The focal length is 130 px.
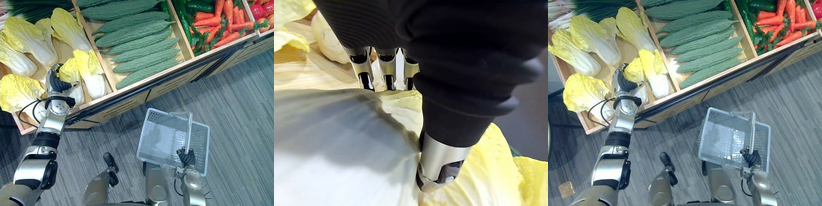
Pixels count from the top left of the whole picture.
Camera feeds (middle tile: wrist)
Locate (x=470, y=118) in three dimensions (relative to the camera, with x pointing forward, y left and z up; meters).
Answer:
(0.061, -0.026, -0.005)

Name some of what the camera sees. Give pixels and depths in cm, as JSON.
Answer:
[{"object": "cabbage", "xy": [339, 146], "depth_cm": 9.8}]

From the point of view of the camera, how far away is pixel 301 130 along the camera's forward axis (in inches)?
3.87

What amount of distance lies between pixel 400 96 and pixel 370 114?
0.04m

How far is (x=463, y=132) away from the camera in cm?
6.5

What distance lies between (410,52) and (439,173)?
0.07 metres

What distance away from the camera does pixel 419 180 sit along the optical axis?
92mm

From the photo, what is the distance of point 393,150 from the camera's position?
98mm

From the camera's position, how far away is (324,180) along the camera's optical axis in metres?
0.09

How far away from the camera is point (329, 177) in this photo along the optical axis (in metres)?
0.09

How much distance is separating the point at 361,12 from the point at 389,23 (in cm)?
1.4

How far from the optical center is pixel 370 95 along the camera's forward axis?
5.35 inches

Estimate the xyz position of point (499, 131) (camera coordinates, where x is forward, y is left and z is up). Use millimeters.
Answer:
(145, -95, -27)

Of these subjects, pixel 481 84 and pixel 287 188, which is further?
pixel 287 188

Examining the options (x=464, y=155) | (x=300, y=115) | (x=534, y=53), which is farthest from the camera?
(x=300, y=115)

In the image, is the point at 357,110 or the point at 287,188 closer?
the point at 287,188

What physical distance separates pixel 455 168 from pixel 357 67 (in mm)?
130

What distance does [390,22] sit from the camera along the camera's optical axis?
6.4 centimetres
